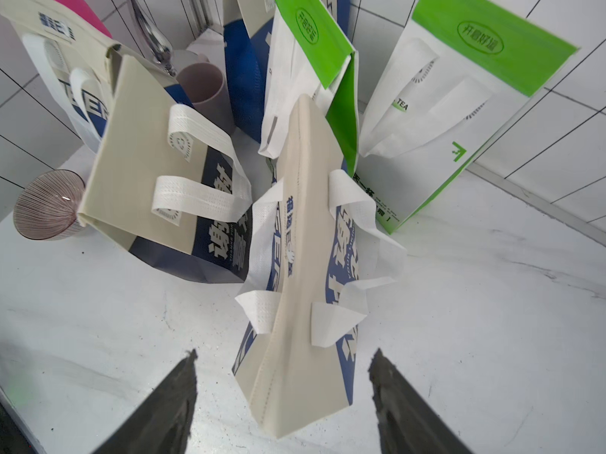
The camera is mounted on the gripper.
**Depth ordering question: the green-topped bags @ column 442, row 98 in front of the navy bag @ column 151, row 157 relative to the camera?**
No

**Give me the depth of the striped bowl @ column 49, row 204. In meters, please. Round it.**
About 0.40m

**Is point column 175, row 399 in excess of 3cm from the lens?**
Yes

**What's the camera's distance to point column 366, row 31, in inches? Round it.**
About 16in

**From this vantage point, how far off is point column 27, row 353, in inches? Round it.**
About 14in

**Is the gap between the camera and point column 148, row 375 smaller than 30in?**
Yes

